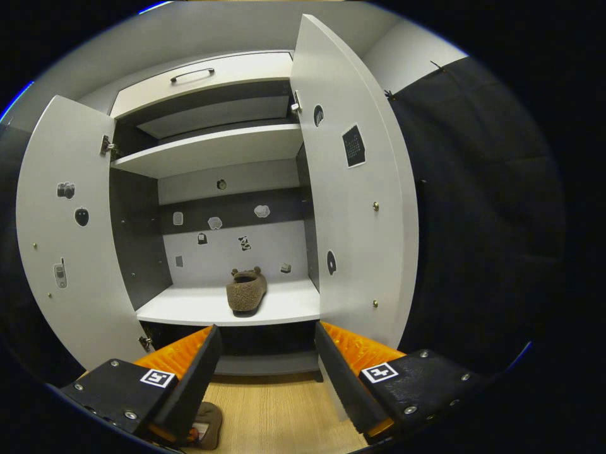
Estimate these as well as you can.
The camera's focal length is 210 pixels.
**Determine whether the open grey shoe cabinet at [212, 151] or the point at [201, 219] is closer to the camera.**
the open grey shoe cabinet at [212, 151]

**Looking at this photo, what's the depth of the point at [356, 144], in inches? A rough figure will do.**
approximately 7 in

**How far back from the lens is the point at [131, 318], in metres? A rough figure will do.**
approximately 0.33 m

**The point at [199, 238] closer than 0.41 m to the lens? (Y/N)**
N

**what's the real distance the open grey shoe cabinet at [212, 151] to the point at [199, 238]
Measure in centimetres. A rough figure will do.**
approximately 36 cm

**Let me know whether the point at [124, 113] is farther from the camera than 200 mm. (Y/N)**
Y

